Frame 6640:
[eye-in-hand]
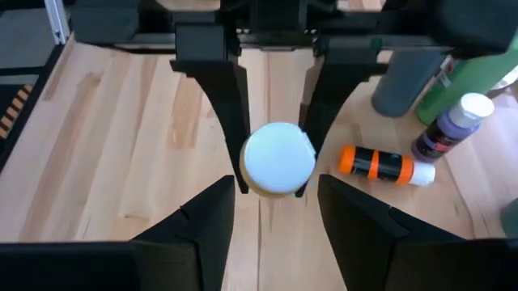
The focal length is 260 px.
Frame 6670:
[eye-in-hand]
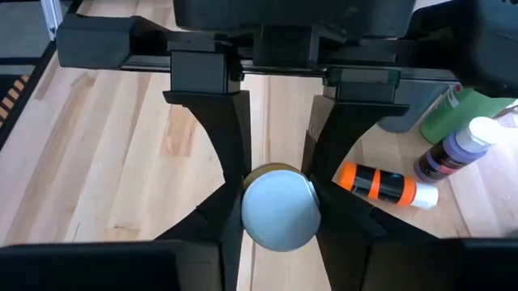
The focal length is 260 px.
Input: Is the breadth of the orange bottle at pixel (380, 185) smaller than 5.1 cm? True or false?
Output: true
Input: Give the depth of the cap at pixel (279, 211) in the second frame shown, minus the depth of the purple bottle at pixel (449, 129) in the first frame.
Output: -17.2 cm
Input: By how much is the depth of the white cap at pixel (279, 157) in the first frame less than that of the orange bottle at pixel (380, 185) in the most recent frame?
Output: 17.9 cm
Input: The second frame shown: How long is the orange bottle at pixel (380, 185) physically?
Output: 10.0 cm
